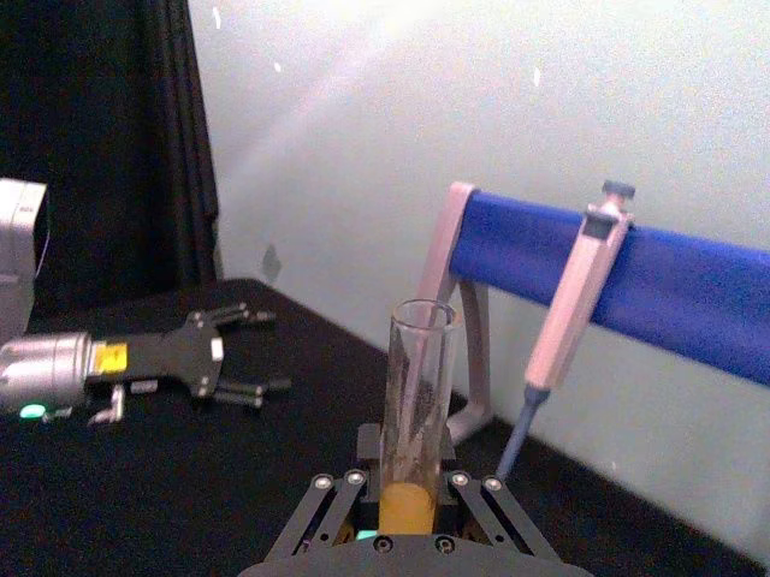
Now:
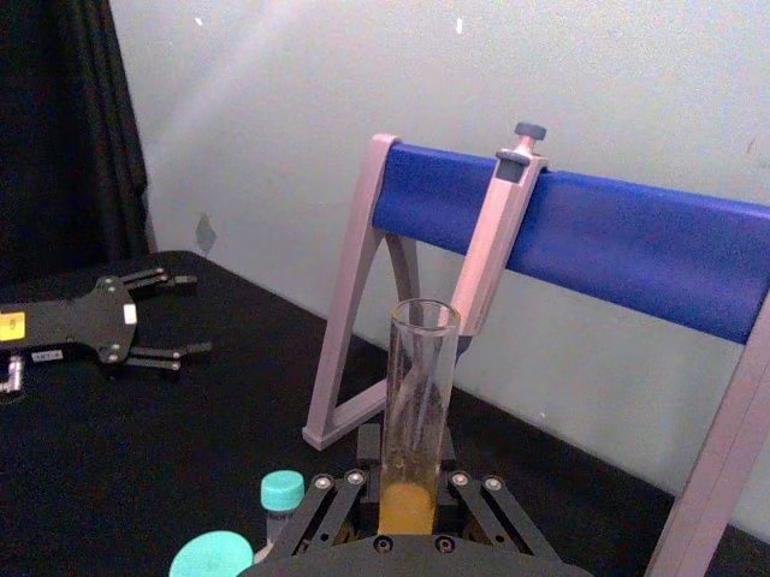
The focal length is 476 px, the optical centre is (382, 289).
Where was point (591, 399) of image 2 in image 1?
[668, 453]
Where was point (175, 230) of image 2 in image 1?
[242, 258]
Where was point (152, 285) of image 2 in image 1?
[236, 321]
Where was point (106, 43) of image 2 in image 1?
[190, 87]
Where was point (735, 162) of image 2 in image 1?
out of view
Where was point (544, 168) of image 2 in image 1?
[632, 226]
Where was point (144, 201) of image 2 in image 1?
[215, 229]
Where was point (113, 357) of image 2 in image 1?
[202, 391]
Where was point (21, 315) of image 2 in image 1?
[123, 347]
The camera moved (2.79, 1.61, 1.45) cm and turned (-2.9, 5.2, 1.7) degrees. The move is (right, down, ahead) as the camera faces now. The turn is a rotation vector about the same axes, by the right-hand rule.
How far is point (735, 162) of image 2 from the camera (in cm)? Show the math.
In image 1: out of view, so can't triangulate
Depth by eye ~ 31.6 cm
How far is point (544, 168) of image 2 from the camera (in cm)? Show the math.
In image 1: (632, 226)
Lens distortion: small
With the camera's turn undone = (632, 226) rotated by (2.9, -5.2, -1.7) degrees = (579, 198)
Parallax in x = 579 - 544 = 35 px
Pixels from centre = 579 - 382 = 197 px
Depth = (focal length * move right - pixels from centre * move ahead) / parallax = (476 * 2.79 - 197 * 1.45) / 35 = (1328.04 - 285.65) / 35 = 1042.39 / 35 = 29.8 cm
